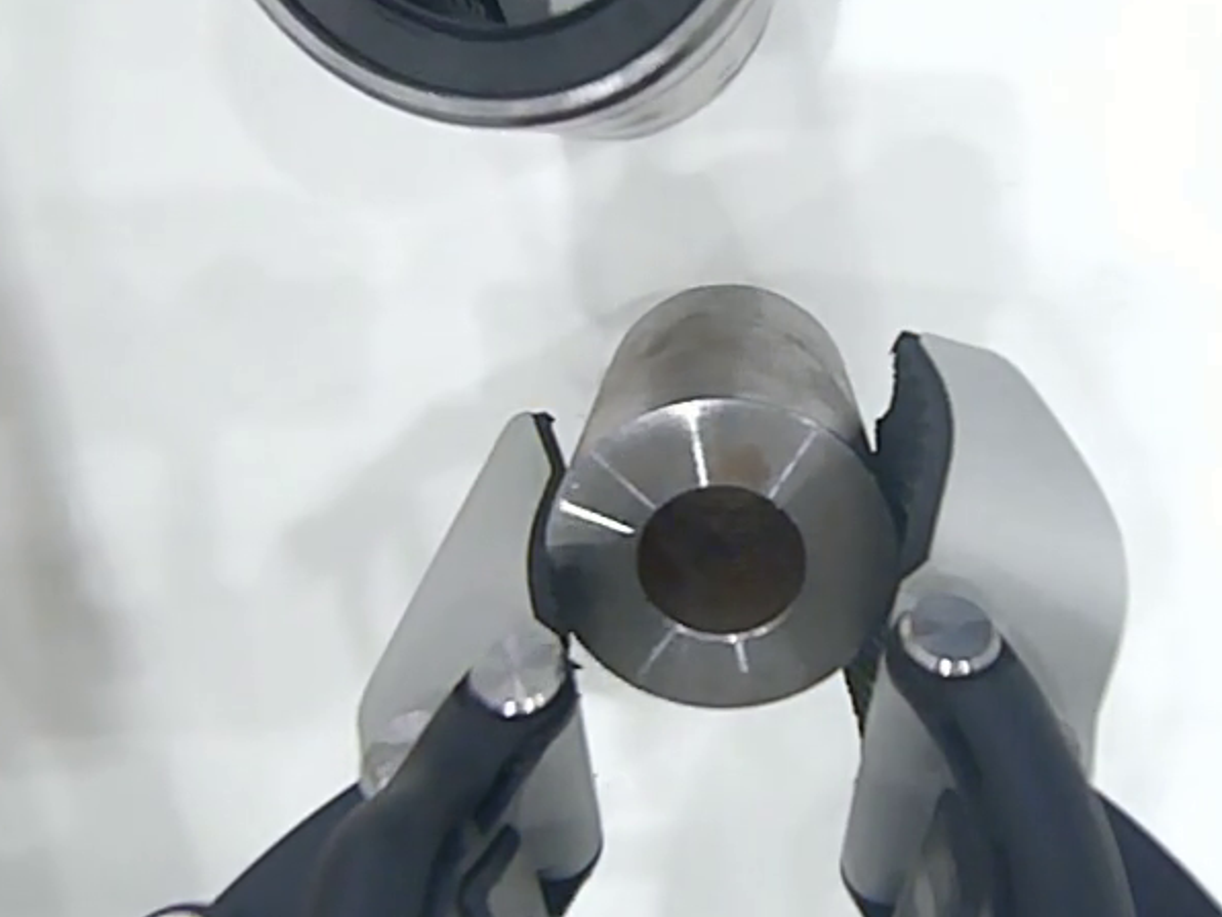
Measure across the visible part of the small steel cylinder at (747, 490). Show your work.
True size ≈ 3.3 cm
Endpoints: (547, 552), (865, 454)
Size in pixels = √((865 − 547)² + (552 − 454)²) = 333 px
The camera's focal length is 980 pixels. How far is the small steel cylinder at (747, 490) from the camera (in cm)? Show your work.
Distance from the camera = focal length × true size / size in pixels = 980 × 3.3 / 333 = 9.7 cm
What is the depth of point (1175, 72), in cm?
14.4
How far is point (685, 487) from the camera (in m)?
0.094
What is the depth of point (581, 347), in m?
0.158
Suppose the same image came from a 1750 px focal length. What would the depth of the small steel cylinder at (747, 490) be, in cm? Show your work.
Distance from the camera = focal length × true size / size in pixels = 1750 × 3.3 / 333 = 17.3 cm
